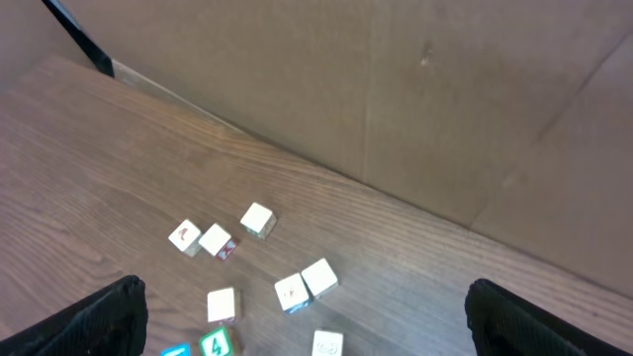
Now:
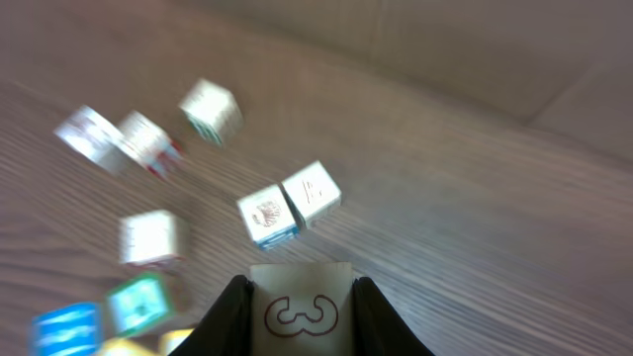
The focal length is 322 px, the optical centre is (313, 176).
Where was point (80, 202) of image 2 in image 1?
[174, 277]
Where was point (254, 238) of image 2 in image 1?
[283, 306]
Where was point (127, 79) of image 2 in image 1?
[202, 192]
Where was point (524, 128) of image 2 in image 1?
[465, 231]
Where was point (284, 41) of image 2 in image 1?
[305, 166]
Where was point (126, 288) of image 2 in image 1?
[208, 336]
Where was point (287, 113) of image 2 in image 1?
[306, 219]
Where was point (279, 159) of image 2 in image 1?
[300, 252]
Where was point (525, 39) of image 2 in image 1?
[449, 185]
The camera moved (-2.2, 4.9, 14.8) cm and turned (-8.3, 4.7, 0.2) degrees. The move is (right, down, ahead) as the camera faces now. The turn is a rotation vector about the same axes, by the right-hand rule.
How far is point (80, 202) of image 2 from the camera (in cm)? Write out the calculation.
Same point in image 1: (174, 277)
Lens distortion: small
Corrected for the turn = (174, 277) rotated by (8.3, -4.7, -0.2) degrees = (147, 231)
Parallax in x = 147 - 80 = 67 px
Pixels from centre = 147 - 313 = -166 px
Depth = (focal length · move right - pixels from centre · move ahead) / parallax = (322 · (-2.2) - (-166) · 14.8) / 67 = (-708.4 - (-2456.8)) / 67 = 1748.4 / 67 = 26.1 cm
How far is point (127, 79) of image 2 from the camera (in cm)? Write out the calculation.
Same point in image 1: (202, 192)
Lens distortion: small
Corrected for the turn = (202, 192) rotated by (8.3, -4.7, -0.2) degrees = (171, 145)
Parallax in y = 145 - 79 = 66 px
Pixels from centre = 145 - 176 = -31 px
Depth = (focal length · move down - pixels from centre · move ahead) / parallax = (322 · 4.9 - (-31) · 14.8) / 66 = (1577.8 - (-458.8)) / 66 = 2036.6 / 66 = 30.9 cm
